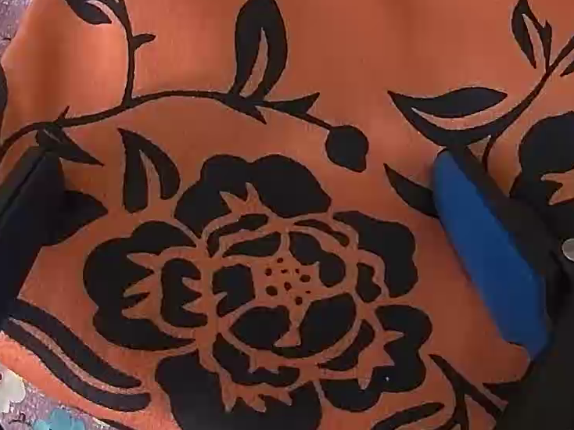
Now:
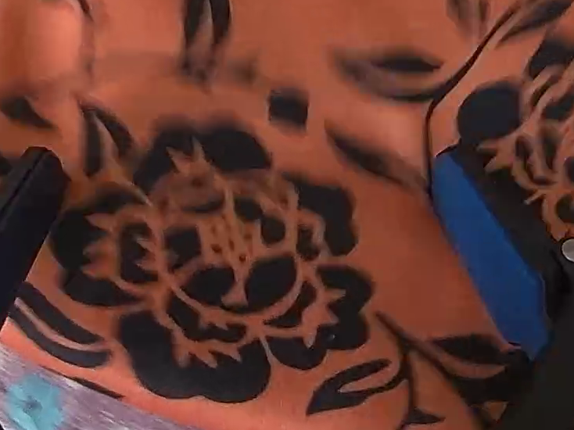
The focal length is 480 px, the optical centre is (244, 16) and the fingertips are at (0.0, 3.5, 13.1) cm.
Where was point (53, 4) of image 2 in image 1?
[93, 23]
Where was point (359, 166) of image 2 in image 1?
[419, 204]
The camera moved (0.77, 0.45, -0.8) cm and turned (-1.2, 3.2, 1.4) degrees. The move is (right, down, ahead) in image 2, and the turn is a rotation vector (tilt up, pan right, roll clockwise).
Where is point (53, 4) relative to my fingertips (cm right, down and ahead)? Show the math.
Same point in image 1: (93, 23)
Lens distortion: too large to triangulate
Depth ≈ 13.7 cm
Right of the camera ≈ -5.8 cm
Down from the camera ≈ -0.4 cm
From the fingertips = (right, down, depth) - fingertips = (-5.8, -0.4, 13.7) - (0.0, 3.5, 13.1) = (-5.8, -3.9, 0.6) cm
Is that point where the fingertips would close? no
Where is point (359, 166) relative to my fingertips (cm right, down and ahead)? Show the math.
Same point in image 1: (419, 204)
Lens distortion: too large to triangulate
Depth ≈ 11.2 cm
Right of the camera ≈ 2.8 cm
Down from the camera ≈ 3.7 cm
From the fingertips = (right, down, depth) - fingertips = (2.8, 3.7, 11.2) - (0.0, 3.5, 13.1) = (2.8, 0.2, -1.9) cm
Is that point where the fingertips would close? maybe
